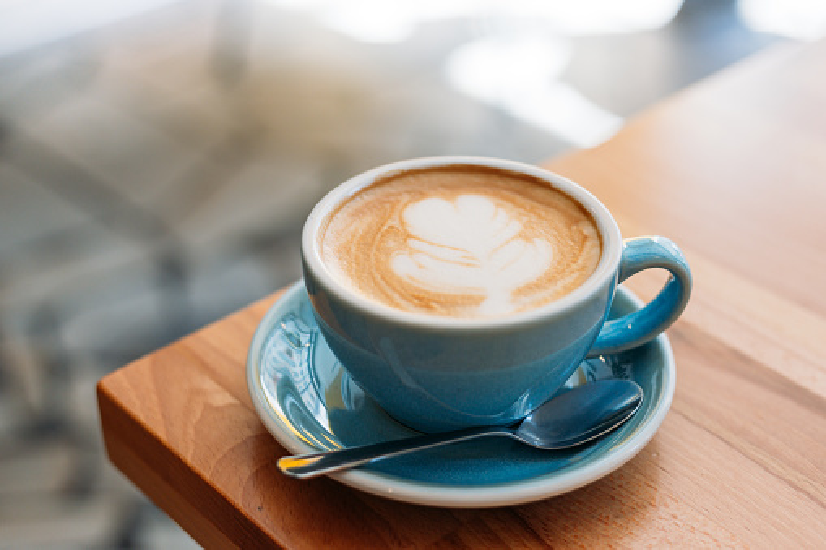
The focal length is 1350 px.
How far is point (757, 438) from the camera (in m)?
0.48
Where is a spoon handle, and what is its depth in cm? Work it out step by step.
Pixel: (377, 451)
Edges: (281, 469), (510, 429)
Apparent size = sqrt((510 - 281)^2 + (469 - 429)^2) = 232 px
Physical size: about 7.4 cm
Distance from the camera = focal length * physical size / apparent size = 1350 * 7.4 / 232 = 43.1 cm
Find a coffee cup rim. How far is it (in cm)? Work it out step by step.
Pixel: (458, 322)
Edges: (302, 244), (620, 250)
Apparent size = sqrt((620 - 302)^2 + (250 - 244)^2) = 318 px
Physical size: about 10.7 cm
Distance from the camera = focal length * physical size / apparent size = 1350 * 10.7 / 318 = 45.4 cm
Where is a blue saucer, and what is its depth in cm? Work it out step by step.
Pixel: (448, 471)
Edges: (250, 393), (646, 442)
Apparent size = sqrt((646 - 250)^2 + (442 - 393)^2) = 399 px
Physical size: about 13.7 cm
Distance from the camera = focal length * physical size / apparent size = 1350 * 13.7 / 399 = 46.4 cm
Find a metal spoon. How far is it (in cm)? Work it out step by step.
Pixel: (534, 429)
Edges: (284, 471), (641, 403)
Apparent size = sqrt((641 - 284)^2 + (471 - 403)^2) = 363 px
Physical size: about 12.5 cm
Distance from the camera = focal length * physical size / apparent size = 1350 * 12.5 / 363 = 46.5 cm
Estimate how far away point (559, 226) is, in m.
0.49
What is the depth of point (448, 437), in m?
0.45
